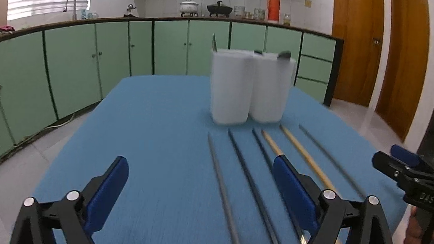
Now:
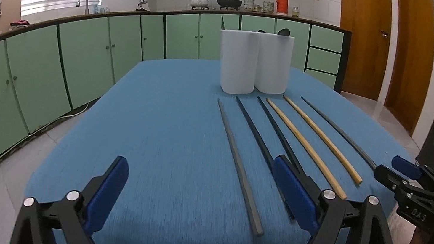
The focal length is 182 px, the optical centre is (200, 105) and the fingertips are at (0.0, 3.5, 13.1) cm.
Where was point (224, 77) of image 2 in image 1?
[215, 105]
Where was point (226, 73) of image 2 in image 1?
[218, 102]
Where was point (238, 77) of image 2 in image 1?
[231, 106]
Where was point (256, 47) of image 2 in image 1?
[252, 73]
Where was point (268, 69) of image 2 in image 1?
[265, 96]
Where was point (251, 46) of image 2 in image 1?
[246, 72]
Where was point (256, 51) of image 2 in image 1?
[252, 78]
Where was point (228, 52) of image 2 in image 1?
[221, 78]
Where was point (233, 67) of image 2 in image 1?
[226, 95]
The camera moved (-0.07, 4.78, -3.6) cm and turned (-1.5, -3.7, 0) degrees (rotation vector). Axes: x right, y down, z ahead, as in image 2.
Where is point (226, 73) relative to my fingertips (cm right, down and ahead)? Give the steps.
In image 1: (218, 102)
Lens distortion: small
With the camera's turn undone = (218, 102) rotated by (1.5, 3.7, 0) degrees = (230, 97)
Parallax in y = 97 - 73 = 24 px
Pixels from centre = 97 - 105 = -8 px
Depth = (focal length * move down - pixels from centre * move ahead) / parallax = (182 * 4.78 - (-8) * (-3.6)) / 24 = (869.96 - 28.8) / 24 = 841.16 / 24 = 35.0 cm
Right of the camera = (x - centre x) * depth / focal length = (226 - 200) * 35.0 / 182 = 5.0 cm
Down from the camera = (y - centre y) * depth / focal length = (73 - 105) * 35.0 / 182 = -6.2 cm
Offset = (right, down, depth) - fingertips = (5.0, -6.2, 35.0) - (0.0, 3.5, 13.1) = (5.0, -9.7, 21.9) cm
Would the fingertips close on that exact spot? no
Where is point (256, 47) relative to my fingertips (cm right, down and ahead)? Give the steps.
In image 1: (252, 73)
Lens distortion: too large to triangulate
Depth ≈ 31.5 cm
Right of the camera ≈ 10.4 cm
Down from the camera ≈ -10.7 cm
Offset = (right, down, depth) - fingertips = (10.4, -10.7, 31.5) - (0.0, 3.5, 13.1) = (10.4, -14.2, 18.4) cm
Would the fingertips close on that exact spot? no
